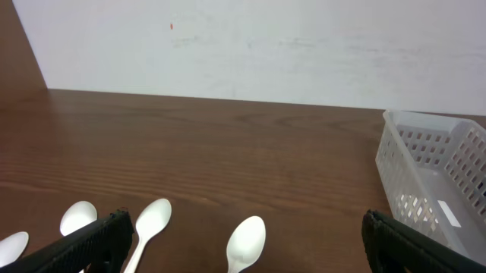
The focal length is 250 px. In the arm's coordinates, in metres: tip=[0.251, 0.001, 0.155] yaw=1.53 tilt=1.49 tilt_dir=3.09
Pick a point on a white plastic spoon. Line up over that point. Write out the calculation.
White plastic spoon: pixel (247, 239)
Spot straight below the gripper: below the image
Error right in the image: about 0.011 m
Error up in the image: about 0.109 m
Image right, in the arm's axes = (cos(yaw), sin(yaw)) = (cos(1.53), sin(1.53)) = (0.041, 0.999)
Image up, in the arm's axes = (-sin(yaw), cos(yaw)) = (-0.999, 0.041)
Move = error right * image right + error up * image up = 0.011 * (0.041, 0.999) + 0.109 * (-0.999, 0.041) = (-0.108, 0.015) m
Target = tip + move = (0.251, 0.001) + (-0.108, 0.015) = (0.143, 0.016) m
Distance to move = sqrt((-0.108)^2 + 0.015^2) = 0.109 m
Lined up to begin with (within 0.02 m)? 0.109 >= 0.02, so no
